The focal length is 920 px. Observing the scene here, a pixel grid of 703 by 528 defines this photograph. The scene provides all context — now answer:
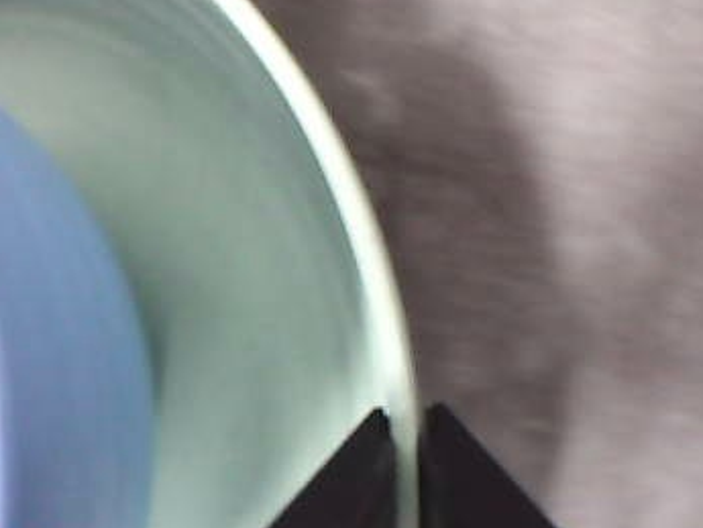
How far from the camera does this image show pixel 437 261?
14.9 cm

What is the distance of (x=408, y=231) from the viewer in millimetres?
151

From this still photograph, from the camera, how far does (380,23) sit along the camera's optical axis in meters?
0.153

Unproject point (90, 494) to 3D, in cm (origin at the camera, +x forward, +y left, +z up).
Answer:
(12.2, 3.3, -2.9)

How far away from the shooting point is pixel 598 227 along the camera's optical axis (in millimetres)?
139

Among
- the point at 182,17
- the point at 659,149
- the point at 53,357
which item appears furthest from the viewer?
the point at 182,17

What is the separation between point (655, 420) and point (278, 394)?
63 millimetres

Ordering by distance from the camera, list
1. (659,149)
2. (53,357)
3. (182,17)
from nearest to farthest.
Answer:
1. (53,357)
2. (659,149)
3. (182,17)

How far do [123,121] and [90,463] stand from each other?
8.1 centimetres

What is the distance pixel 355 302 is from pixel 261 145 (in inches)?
1.37

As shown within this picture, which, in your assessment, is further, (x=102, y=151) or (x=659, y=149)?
(x=102, y=151)

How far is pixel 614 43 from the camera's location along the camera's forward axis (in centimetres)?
13.8

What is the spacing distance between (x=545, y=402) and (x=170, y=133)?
0.282 feet

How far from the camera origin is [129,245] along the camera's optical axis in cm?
18.0

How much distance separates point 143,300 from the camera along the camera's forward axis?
0.590ft

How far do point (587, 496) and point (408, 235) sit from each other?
4.9cm

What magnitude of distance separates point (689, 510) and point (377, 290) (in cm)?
5.6

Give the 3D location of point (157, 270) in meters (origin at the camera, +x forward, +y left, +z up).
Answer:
(0.178, 0.037, -0.001)

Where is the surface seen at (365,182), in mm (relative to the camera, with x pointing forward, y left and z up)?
(154, -2, 14)

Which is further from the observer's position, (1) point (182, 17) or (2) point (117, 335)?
(1) point (182, 17)

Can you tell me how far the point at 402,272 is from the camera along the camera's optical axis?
151 millimetres

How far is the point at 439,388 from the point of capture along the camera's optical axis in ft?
0.489

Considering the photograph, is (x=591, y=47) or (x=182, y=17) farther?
(x=182, y=17)
